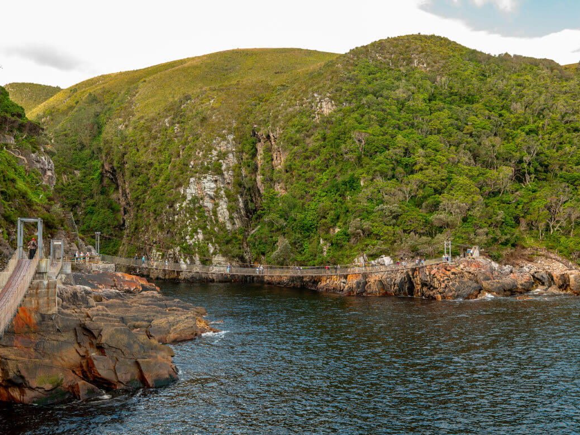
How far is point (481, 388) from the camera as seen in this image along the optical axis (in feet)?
77.1

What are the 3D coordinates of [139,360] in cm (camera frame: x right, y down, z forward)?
(-826, 786, 2423)

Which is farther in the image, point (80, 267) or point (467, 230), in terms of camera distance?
point (467, 230)

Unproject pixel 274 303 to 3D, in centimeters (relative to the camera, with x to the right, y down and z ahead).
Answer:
(-175, 974, 5010)

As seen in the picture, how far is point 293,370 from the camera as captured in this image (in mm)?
26794

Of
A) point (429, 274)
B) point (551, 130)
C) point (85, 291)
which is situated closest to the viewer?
point (85, 291)

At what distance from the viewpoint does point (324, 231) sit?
6940cm

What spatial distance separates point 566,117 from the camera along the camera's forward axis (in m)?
76.2

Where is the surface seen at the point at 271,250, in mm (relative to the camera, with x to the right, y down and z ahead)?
(-3212, 5598, 75506)

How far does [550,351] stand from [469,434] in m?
14.0

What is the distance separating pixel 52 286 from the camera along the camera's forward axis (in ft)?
83.5

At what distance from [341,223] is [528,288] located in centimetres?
2602

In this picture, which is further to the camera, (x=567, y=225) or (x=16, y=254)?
(x=567, y=225)

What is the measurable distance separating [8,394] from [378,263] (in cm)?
4615

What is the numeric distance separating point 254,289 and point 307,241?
12519 mm

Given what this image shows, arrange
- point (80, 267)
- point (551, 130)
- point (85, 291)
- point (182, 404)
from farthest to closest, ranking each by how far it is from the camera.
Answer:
point (551, 130) > point (80, 267) > point (85, 291) > point (182, 404)

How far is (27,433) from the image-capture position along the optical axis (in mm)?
17947

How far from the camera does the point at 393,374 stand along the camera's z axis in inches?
1021

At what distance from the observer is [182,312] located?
37789 mm

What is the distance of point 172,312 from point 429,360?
2077 cm

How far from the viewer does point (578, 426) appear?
19.3 m

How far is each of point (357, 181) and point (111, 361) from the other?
5507cm
